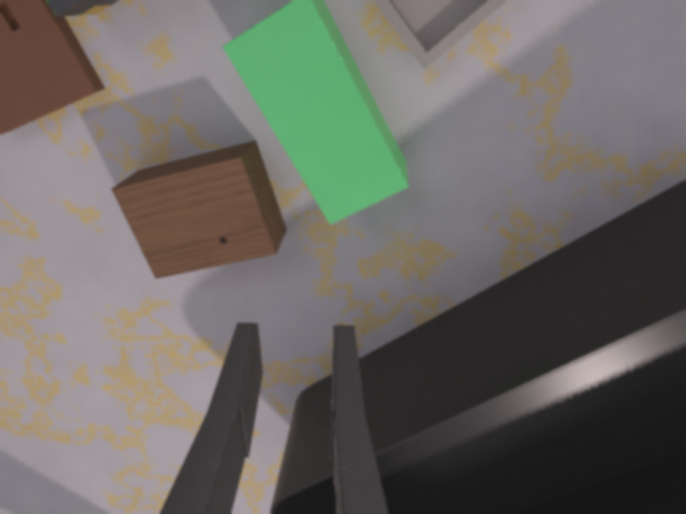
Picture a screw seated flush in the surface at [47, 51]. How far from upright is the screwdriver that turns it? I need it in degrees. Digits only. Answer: 0
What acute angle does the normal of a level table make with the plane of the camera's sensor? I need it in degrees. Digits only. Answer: 62
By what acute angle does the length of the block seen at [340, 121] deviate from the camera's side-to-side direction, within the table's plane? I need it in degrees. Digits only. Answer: 61
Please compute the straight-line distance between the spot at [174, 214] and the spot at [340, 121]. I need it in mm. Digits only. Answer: 108
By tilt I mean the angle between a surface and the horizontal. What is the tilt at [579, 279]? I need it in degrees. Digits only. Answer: 90
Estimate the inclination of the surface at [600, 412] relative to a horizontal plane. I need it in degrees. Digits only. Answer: 0
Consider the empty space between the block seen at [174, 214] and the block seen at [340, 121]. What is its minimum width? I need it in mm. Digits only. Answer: 25
